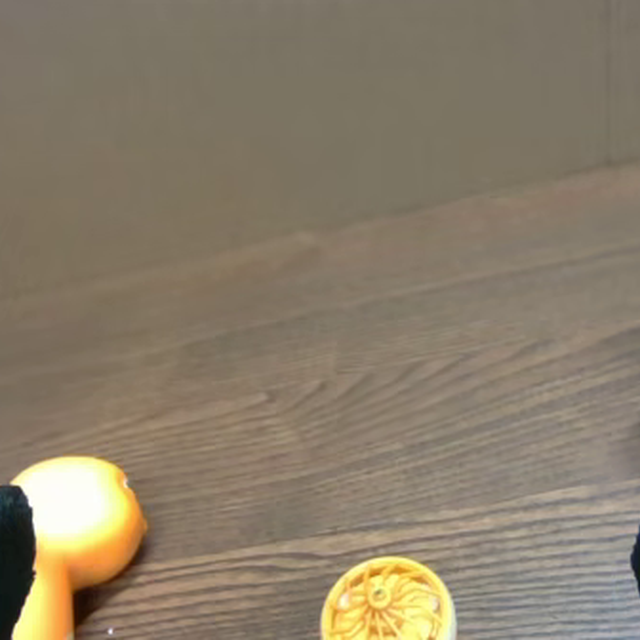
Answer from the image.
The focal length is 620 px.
If this photo were printed on clear film and viewed from the back, would the orange toy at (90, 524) be on the right or left of the yellow disc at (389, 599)?
1) left
2) right
Answer: 2
Which direction, left or right, would you tug the orange toy to get it nearer the middle of the image?
1) right
2) left
Answer: 1
